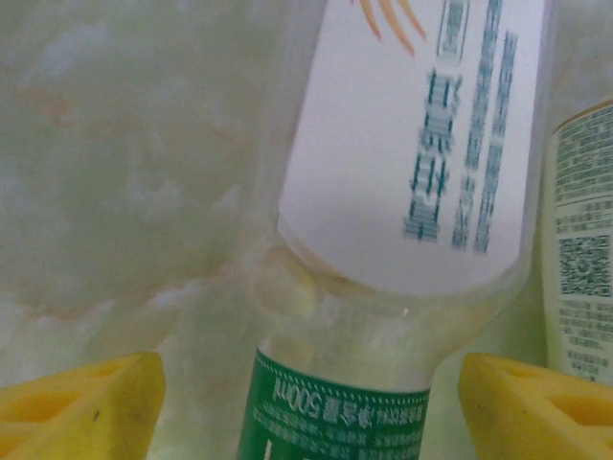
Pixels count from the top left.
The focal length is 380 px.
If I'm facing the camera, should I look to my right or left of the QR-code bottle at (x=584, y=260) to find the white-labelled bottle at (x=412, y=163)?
Right.
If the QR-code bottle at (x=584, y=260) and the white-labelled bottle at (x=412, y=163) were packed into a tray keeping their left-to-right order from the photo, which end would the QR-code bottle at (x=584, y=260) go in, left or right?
Right.
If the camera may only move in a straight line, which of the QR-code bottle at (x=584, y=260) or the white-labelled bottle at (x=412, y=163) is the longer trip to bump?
The QR-code bottle.
